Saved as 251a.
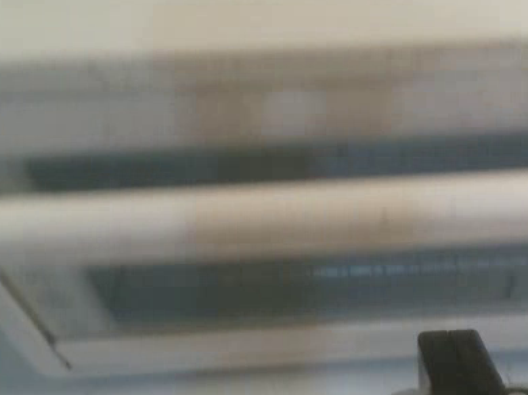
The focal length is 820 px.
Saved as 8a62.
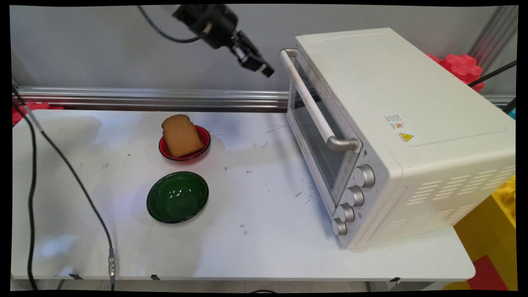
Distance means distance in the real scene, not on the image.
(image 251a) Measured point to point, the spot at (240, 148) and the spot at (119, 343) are 0.212 metres apart.
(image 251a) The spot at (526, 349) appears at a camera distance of 0.535 metres.
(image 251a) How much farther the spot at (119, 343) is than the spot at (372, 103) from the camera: 0.189 metres.
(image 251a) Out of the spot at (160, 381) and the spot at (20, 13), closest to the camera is the spot at (20, 13).
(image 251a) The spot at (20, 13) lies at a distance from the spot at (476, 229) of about 0.170 metres.
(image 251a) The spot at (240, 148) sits 0.310 metres from the camera.
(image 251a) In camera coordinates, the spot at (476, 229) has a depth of 0.275 metres.
